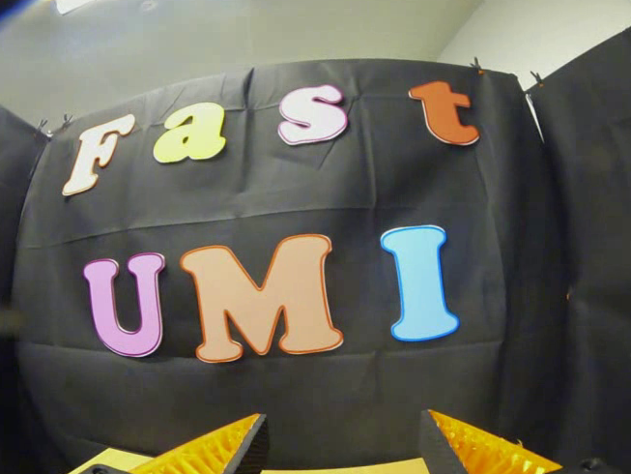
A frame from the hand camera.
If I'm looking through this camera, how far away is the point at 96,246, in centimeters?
It's 73.3cm away.
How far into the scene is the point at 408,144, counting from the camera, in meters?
The depth is 0.767m.
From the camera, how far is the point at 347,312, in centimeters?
Approximately 66.3cm.
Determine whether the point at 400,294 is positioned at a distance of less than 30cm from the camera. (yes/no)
no
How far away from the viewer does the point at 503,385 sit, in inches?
Roughly 24.8in from the viewpoint.
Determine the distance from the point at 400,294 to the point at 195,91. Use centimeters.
Around 91.6cm.
